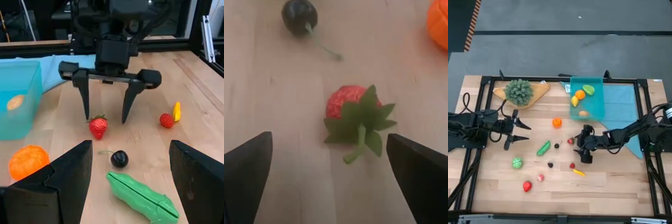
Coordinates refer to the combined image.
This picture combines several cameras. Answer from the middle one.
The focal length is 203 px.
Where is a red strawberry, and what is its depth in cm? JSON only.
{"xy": [353, 107], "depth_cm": 9.7}
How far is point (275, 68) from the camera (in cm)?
13.9
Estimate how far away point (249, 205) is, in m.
0.077
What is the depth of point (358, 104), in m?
0.096
